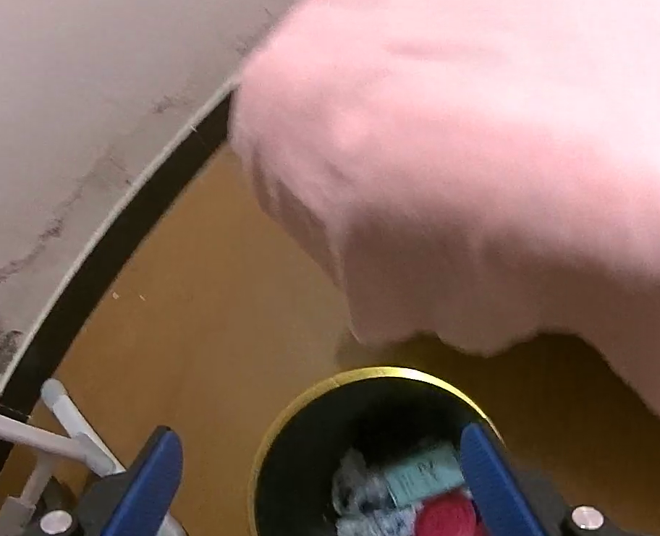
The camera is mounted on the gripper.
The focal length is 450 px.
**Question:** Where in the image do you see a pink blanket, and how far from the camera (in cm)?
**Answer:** (611, 98), 27 cm

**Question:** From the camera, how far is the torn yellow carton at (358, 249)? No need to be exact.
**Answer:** I'd need a view that shows the torn yellow carton, and this one doesn't.

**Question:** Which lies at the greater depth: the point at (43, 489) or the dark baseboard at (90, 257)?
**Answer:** the dark baseboard at (90, 257)

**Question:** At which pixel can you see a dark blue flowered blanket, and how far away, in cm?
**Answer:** No dark blue flowered blanket in view, so I can't say.

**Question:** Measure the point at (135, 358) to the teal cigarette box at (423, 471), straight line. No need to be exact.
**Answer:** about 60 cm

